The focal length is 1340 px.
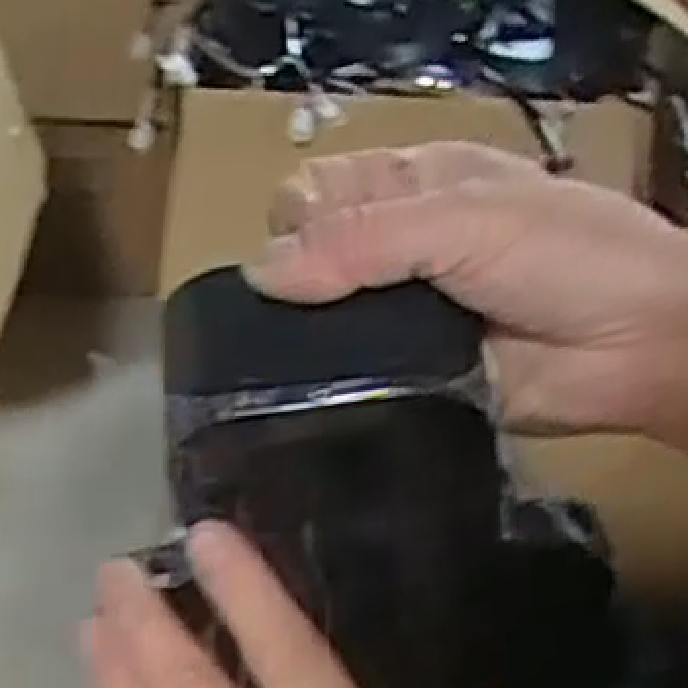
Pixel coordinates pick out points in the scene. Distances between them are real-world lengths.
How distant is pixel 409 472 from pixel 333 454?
0.024 m

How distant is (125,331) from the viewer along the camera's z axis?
2.128 m

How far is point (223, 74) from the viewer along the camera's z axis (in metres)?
1.425

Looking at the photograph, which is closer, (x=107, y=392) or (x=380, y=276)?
(x=380, y=276)

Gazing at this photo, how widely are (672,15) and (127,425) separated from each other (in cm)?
81.7

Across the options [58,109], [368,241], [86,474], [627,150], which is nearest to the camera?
[368,241]

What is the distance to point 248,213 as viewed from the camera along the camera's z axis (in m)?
1.272

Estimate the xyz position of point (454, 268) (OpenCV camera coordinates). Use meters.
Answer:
(0.030, -0.021, 0.379)

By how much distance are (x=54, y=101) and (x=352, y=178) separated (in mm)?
1585

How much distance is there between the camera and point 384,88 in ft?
4.321

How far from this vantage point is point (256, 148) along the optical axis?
1.271 meters

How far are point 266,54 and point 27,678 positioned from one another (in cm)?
68.3

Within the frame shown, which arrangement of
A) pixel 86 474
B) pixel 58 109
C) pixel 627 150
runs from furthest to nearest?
pixel 58 109
pixel 86 474
pixel 627 150

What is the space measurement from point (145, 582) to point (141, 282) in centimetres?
175.1

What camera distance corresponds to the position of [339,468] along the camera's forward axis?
0.405 m

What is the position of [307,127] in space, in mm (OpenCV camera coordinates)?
(-35, -199, 1250)

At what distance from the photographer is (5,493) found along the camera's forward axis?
1.596 m

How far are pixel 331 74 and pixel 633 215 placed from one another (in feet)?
3.187

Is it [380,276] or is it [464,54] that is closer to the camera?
[380,276]

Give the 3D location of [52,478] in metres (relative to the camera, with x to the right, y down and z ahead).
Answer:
(-0.360, 0.166, 1.622)

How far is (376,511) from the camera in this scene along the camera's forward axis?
41.4cm

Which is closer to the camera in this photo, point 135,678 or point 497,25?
point 135,678

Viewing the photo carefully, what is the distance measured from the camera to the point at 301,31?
1384 mm
